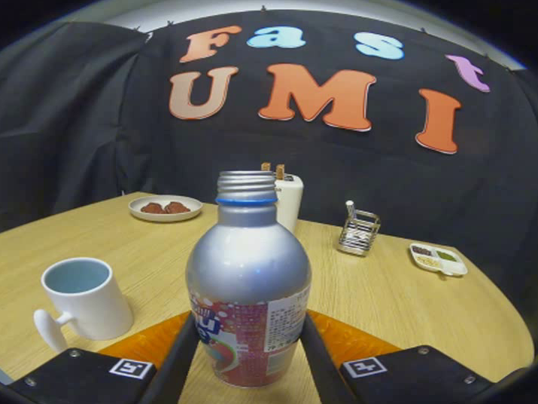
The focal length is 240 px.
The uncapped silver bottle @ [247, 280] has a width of 2.4 inches.
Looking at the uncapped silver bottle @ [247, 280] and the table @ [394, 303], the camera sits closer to the uncapped silver bottle.
